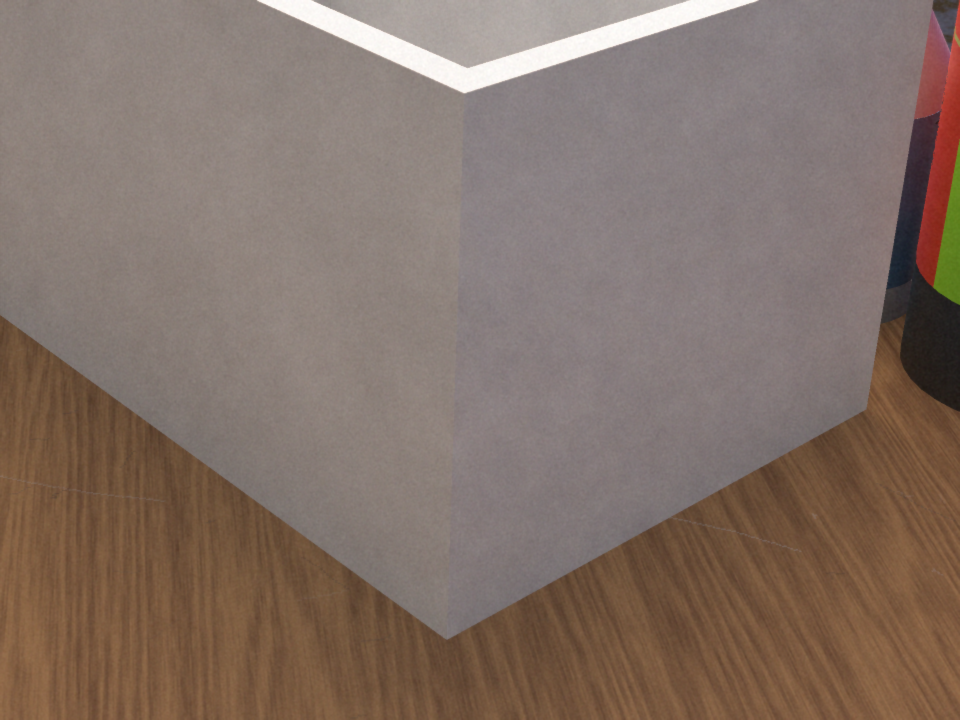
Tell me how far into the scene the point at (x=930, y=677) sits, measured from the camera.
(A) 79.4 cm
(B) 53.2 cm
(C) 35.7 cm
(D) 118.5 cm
B
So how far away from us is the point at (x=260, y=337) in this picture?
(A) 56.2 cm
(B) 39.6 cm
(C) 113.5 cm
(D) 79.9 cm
A
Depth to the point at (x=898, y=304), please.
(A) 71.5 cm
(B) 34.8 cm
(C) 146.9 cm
A
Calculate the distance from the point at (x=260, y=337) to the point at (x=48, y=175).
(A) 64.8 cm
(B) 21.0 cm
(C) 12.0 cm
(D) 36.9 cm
C
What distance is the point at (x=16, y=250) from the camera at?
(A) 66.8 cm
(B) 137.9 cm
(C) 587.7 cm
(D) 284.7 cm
A
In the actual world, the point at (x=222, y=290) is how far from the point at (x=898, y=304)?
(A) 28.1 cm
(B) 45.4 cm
A
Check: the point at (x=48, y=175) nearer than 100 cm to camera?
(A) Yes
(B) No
A
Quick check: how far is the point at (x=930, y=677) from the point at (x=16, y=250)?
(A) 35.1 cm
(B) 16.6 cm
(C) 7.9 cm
A
